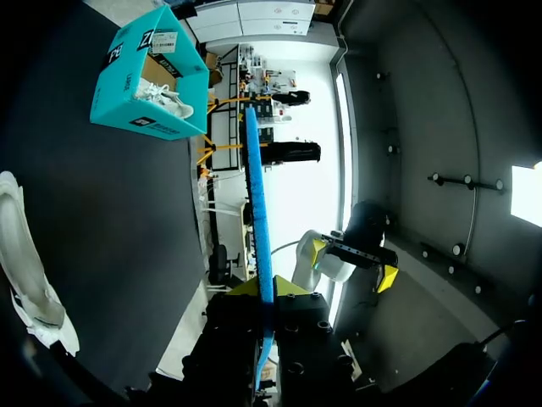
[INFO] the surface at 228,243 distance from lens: 3.3 m
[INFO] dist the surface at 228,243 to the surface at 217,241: 0.2 m
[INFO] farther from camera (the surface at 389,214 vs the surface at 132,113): the surface at 389,214
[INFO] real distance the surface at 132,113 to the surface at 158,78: 0.3 m
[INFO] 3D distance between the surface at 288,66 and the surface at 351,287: 4.7 m
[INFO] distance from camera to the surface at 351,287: 3.2 m
